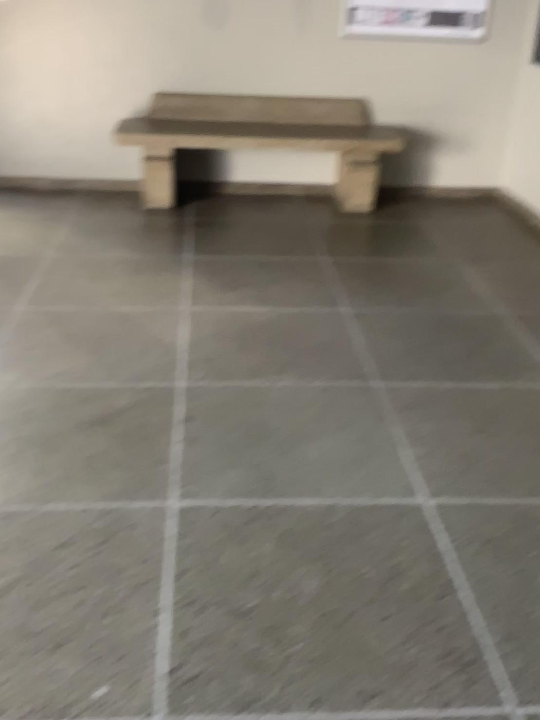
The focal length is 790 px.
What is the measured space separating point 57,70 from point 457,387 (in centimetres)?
331

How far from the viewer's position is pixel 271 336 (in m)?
3.13

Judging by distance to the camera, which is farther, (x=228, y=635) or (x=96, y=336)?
(x=96, y=336)

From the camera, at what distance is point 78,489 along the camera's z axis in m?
2.18

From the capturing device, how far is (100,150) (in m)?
4.84

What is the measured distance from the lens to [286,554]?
1974 mm

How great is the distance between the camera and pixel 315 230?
4469 millimetres

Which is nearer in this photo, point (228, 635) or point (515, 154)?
point (228, 635)

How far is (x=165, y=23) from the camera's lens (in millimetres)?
4666

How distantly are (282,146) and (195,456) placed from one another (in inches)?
105

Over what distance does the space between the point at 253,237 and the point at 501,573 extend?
270cm

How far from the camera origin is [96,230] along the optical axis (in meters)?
4.28

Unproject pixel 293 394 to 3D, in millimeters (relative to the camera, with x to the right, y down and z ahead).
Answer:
(81, 118, 2709)

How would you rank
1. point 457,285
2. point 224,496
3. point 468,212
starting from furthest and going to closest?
point 468,212 > point 457,285 > point 224,496

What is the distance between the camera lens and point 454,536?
2072 millimetres

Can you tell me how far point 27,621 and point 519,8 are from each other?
4.49 m

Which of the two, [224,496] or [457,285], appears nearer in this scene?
[224,496]

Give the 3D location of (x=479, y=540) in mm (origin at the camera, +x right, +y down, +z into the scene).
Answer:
(541, 466, 2065)

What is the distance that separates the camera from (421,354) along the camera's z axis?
3.05 meters

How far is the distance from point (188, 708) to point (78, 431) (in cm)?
108

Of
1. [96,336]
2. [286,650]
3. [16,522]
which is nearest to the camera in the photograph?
[286,650]

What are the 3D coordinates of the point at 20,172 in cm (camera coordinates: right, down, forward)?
(-157, -118, 491)

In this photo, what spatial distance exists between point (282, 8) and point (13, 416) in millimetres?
3286
